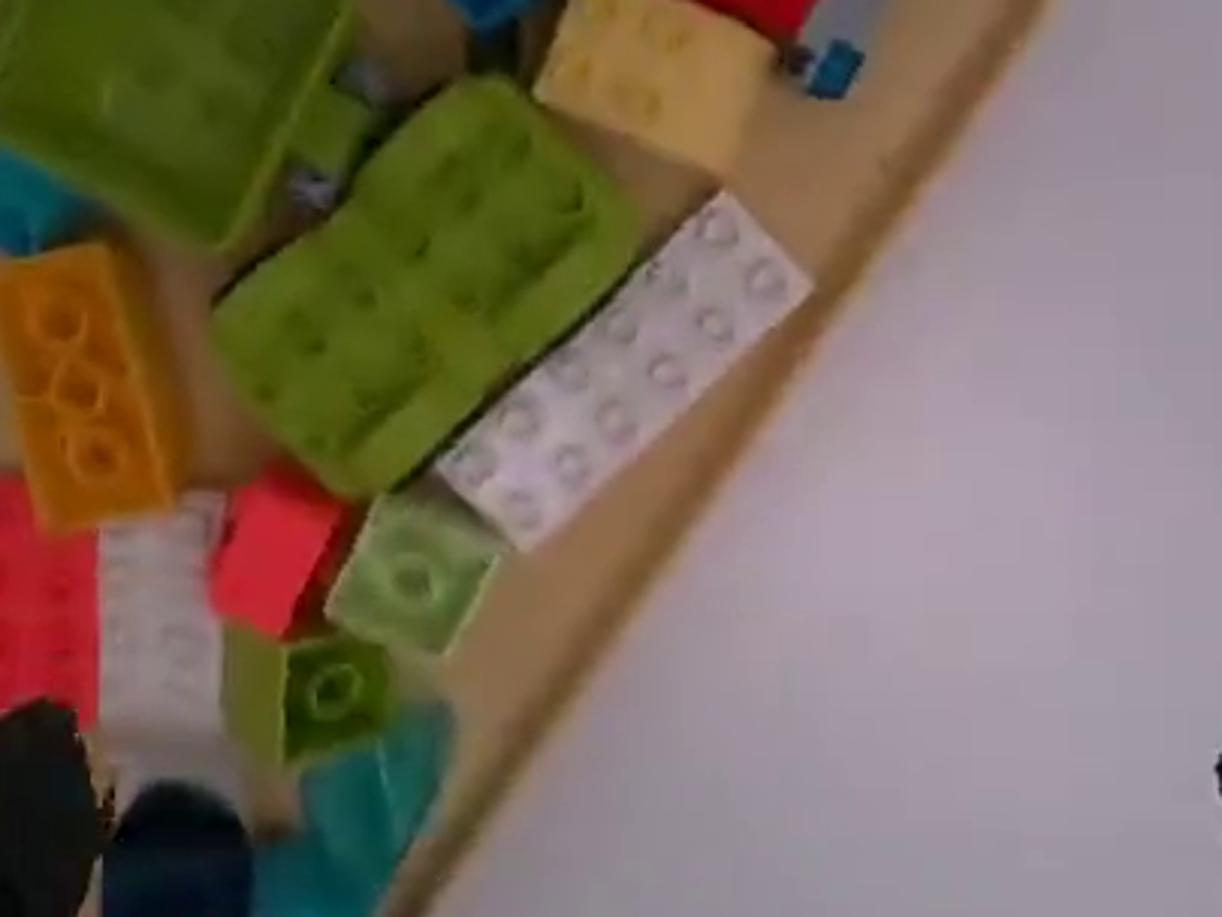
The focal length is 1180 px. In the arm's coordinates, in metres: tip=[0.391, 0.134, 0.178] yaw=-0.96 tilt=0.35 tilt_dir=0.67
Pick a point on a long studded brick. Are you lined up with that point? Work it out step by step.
Long studded brick: pixel (617, 369)
Where the gripper would land: (678, 397)
Offset right in the image ≈ -0.014 m
Offset up in the image ≈ 0.008 m
Image right, in the arm's axes = (cos(yaw), sin(yaw)) = (cos(-0.96), sin(-0.96)) = (0.574, -0.819)
Image up, in the arm's axes = (-sin(yaw), cos(yaw)) = (0.819, 0.574)
Move = offset right × image right + offset up × image up = -0.014 × (0.574, -0.819) + 0.008 × (0.819, 0.574) = (-0.001, 0.016) m
Target = tip + move = (0.391, 0.134) + (-0.001, 0.016) = (0.390, 0.150) m
Length of the move = √((-0.001)² + 0.016²) = 0.016 m
Lined up (within 0.02 m)? 0.016 < 0.02, so yes
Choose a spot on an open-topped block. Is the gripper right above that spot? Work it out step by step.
Open-topped block: pixel (155, 46)
Where the gripper would land: (678, 397)
Offset right in the image ≈ -0.108 m
Offset up in the image ≈ 0.079 m
Image right, in the arm's axes = (cos(yaw), sin(yaw)) = (cos(-0.96), sin(-0.96)) = (0.574, -0.819)
Image up, in the arm's axes = (-sin(yaw), cos(yaw)) = (0.819, 0.574)
Move = offset right × image right + offset up × image up = -0.108 × (0.574, -0.819) + 0.079 × (0.819, 0.574) = (0.003, 0.134) m
Target = tip + move = (0.391, 0.134) + (0.003, 0.134) = (0.394, 0.268) m
Length of the move = √(0.003² + 0.134²) = 0.134 m
Lined up (within 0.02 m)? 0.134 ≥ 0.02, so no
